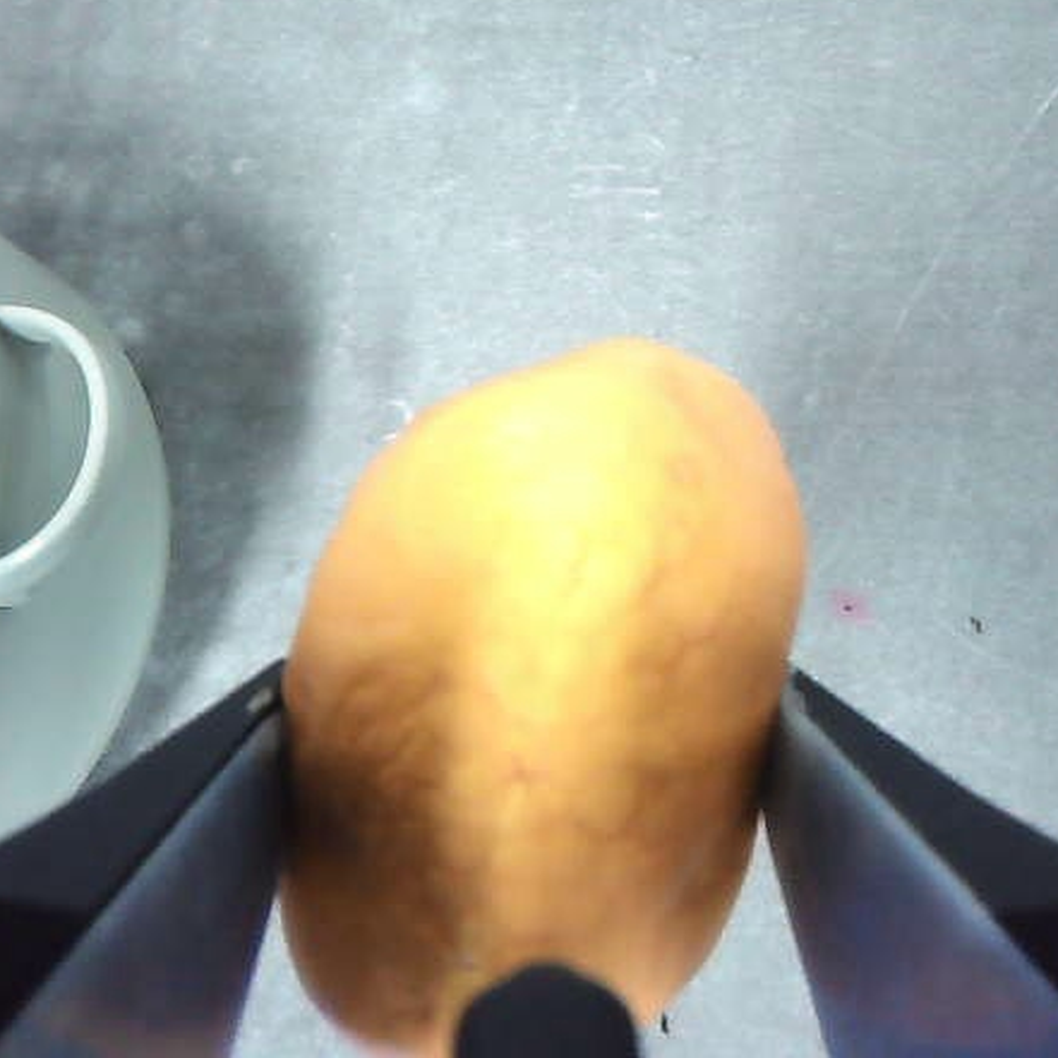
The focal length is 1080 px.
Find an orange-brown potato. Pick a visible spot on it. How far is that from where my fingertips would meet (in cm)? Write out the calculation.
Where the fingertips would meet: pixel (529, 687), depth: about 13.4 cm
Orange-brown potato: pixel (548, 651), depth: about 9.6 cm
Forward = object depth - fingertip depth = 9.6 - 13.4 = -3.8 cm
Right of the fingertips: about 0.2 cm
Down from the fingertips: about -1.1 cm
Straight-line distance = sqrt(forward^2 + right^2 + down^2) = sqrt((-3.8)^2 + 0.2^2 + (-1.1)^2) = 4.0 cm
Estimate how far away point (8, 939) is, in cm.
6.7
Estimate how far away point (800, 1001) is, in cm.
30.7
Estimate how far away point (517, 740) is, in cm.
9.5
